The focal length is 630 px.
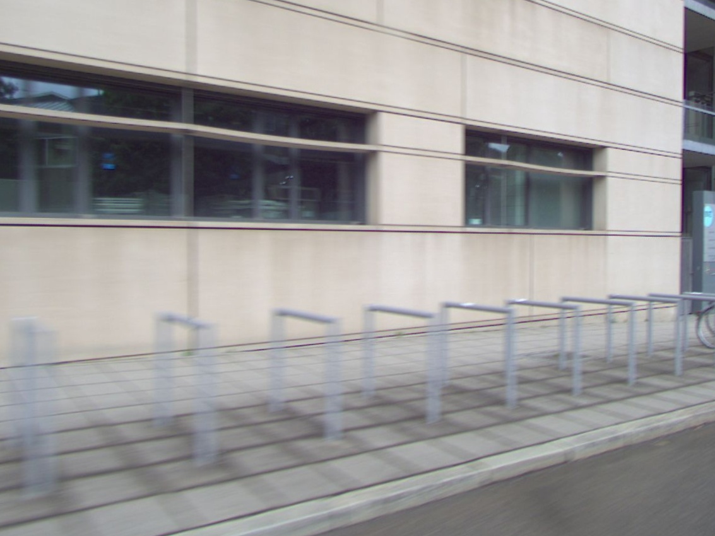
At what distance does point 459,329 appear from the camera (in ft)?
35.3

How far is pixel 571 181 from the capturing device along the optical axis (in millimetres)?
13808

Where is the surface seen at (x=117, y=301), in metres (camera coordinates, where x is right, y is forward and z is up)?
(-2.89, 7.54, -0.39)

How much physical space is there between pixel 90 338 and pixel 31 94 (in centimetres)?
289

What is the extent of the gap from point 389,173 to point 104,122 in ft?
13.9

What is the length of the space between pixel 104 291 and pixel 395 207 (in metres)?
4.52

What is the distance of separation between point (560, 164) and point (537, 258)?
1.88m

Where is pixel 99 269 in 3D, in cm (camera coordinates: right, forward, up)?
(-305, 742, -2)

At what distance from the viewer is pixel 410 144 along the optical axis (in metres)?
10.0

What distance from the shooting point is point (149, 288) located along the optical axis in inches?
305

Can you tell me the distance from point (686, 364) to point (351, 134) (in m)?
5.87

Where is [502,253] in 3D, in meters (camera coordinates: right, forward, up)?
(2.61, 11.29, 0.26)

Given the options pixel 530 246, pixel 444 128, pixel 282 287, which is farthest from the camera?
pixel 530 246

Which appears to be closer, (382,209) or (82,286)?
(82,286)

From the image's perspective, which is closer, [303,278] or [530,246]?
[303,278]

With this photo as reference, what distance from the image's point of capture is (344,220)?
394 inches

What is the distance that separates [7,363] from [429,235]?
6.27 m

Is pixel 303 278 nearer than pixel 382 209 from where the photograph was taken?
Yes

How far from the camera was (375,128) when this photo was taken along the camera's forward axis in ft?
32.1

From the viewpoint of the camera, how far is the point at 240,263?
8.44 meters

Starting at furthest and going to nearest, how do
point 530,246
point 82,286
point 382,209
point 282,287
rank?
point 530,246, point 382,209, point 282,287, point 82,286

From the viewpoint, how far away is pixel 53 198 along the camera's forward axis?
7.65 metres

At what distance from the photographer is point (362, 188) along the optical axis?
10.1 metres
